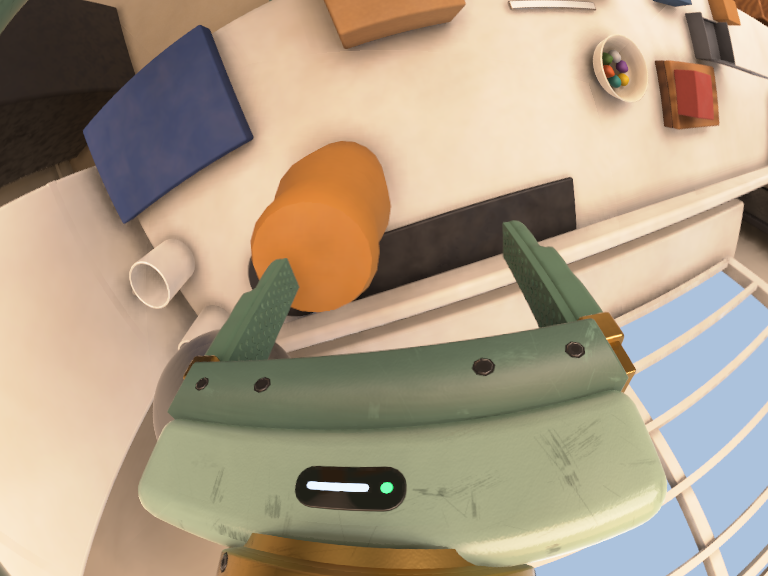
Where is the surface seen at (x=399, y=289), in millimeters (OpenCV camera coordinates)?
(25, 2, 492)

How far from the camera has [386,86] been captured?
361mm

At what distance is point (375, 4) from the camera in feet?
0.788

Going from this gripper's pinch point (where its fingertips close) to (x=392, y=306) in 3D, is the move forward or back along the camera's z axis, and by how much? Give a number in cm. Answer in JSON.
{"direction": "forward", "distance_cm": 31.0}

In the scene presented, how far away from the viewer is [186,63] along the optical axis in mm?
282

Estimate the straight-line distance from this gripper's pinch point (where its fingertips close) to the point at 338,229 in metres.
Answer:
0.048

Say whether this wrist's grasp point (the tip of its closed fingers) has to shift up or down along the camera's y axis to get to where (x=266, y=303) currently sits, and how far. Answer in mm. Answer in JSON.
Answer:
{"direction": "down", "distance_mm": 23}

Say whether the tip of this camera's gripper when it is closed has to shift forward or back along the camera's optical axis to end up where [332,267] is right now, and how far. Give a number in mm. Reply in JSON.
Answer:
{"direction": "forward", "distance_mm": 42}

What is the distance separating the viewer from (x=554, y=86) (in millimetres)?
352

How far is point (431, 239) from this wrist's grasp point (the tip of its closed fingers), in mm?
338

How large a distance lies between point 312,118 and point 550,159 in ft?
1.248

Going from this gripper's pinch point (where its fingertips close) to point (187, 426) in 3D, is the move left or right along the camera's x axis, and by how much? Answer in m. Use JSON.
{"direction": "left", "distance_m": 0.052}

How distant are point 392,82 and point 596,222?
1.462 feet

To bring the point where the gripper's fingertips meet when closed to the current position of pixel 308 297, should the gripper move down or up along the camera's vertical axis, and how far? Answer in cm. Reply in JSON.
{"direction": "down", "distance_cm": 2.3}

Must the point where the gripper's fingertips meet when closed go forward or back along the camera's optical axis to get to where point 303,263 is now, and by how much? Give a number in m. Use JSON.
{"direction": "forward", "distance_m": 0.040}

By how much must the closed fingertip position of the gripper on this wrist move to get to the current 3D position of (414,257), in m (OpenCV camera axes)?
(0.045, -0.034, 0.340)

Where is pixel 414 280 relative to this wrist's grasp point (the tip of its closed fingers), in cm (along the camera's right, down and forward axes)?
(4.7, 0.4, 36.2)

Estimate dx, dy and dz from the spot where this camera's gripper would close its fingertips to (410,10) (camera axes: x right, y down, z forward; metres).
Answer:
(0.026, -0.305, 0.094)

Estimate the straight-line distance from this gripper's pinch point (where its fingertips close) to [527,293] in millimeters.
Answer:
68

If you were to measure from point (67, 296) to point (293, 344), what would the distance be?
39.8 centimetres
